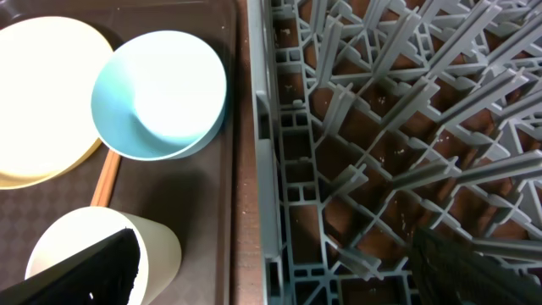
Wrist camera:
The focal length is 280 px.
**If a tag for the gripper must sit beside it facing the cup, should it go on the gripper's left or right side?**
left

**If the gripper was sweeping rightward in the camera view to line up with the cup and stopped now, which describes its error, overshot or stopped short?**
overshot

